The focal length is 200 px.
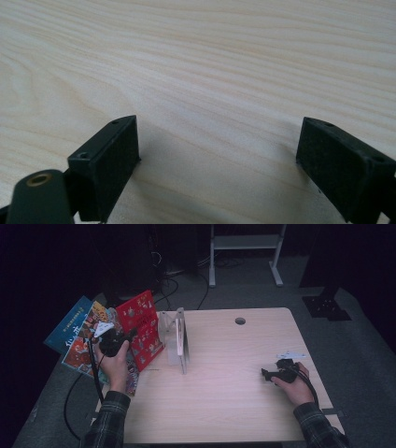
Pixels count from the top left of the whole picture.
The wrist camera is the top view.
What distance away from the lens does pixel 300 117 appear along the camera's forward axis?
11.2 centimetres

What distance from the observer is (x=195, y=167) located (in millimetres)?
99

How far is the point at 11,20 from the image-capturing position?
152 millimetres

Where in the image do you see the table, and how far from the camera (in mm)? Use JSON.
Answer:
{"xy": [210, 60], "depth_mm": 132}

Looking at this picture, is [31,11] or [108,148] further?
[31,11]

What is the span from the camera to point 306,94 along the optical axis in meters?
0.12

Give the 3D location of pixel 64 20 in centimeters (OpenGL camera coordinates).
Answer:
(-10.1, 7.0, -15.2)

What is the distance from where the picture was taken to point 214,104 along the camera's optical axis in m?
0.12

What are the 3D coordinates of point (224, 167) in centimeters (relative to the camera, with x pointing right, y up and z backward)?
(1.3, -2.7, -9.9)

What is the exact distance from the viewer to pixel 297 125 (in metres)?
0.11

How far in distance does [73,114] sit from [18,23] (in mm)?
100

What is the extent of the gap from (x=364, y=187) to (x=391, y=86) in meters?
0.10

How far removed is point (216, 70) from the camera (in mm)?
128

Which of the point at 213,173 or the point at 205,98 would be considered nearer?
the point at 213,173

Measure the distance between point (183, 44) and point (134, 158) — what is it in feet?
0.27

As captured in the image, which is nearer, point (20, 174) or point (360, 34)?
point (20, 174)

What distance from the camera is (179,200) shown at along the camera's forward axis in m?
0.09

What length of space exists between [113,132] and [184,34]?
97 millimetres
